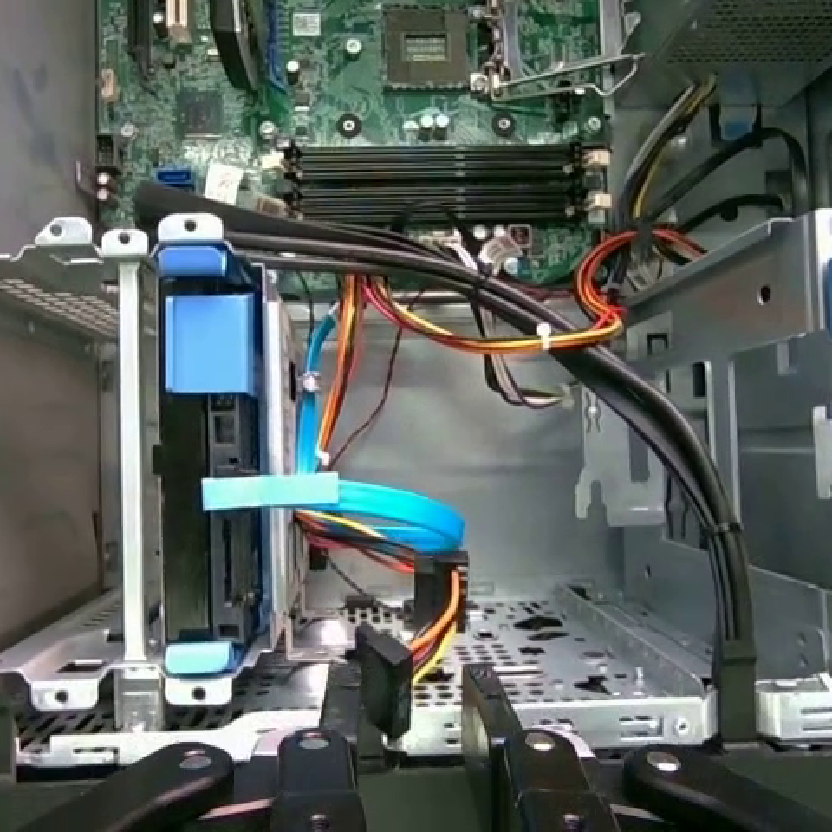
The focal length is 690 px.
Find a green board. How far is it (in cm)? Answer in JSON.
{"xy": [335, 39], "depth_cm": 33.0}
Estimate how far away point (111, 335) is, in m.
0.31
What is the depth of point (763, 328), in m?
0.21
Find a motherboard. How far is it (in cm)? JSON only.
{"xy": [340, 111], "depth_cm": 32.8}
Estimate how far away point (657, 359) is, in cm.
28.5
